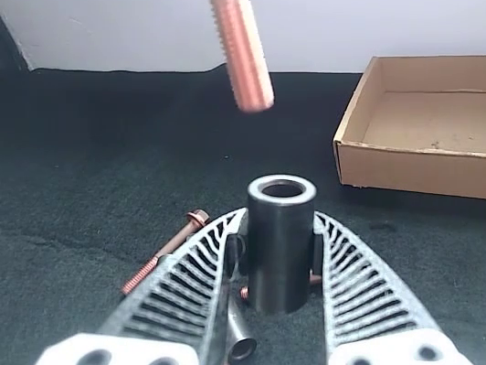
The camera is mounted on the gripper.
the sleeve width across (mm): 20
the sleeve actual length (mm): 41
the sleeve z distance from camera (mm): 117
